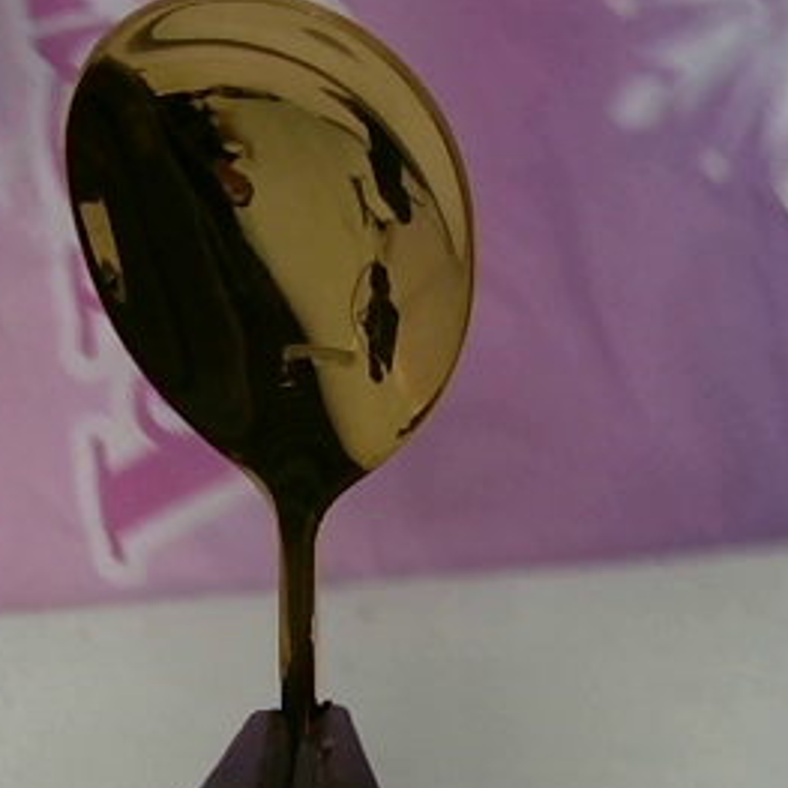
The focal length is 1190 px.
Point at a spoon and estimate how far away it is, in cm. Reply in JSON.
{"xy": [262, 163], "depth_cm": 11.9}
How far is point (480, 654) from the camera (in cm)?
26.2
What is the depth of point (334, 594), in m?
0.267
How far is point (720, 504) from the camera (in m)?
0.231
